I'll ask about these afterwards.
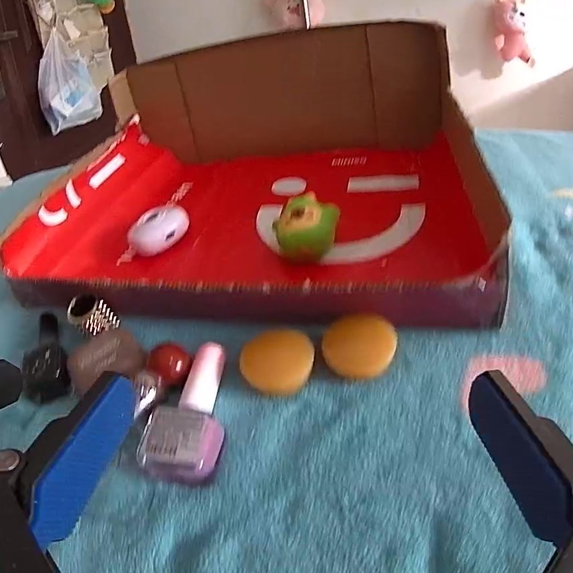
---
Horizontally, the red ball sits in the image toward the left.
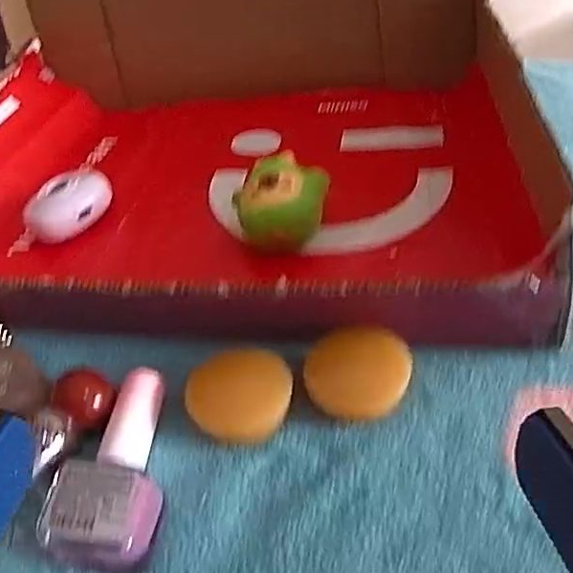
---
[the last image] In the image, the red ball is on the left.
